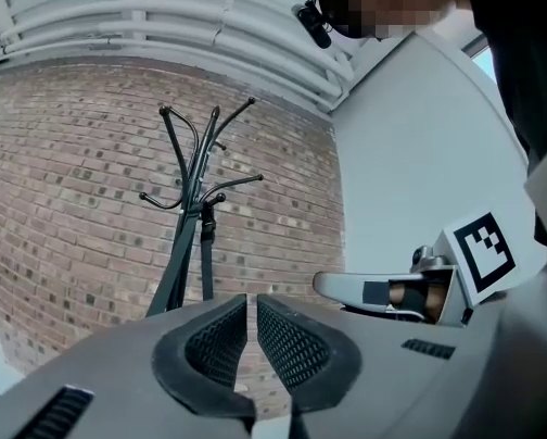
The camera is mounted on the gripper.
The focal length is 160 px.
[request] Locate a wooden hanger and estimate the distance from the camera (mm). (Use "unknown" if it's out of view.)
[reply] unknown
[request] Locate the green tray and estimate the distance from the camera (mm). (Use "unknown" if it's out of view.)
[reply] unknown
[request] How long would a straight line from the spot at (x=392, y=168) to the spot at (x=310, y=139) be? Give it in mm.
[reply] 601 millimeters.
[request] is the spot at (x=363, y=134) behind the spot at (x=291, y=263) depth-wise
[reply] Yes.
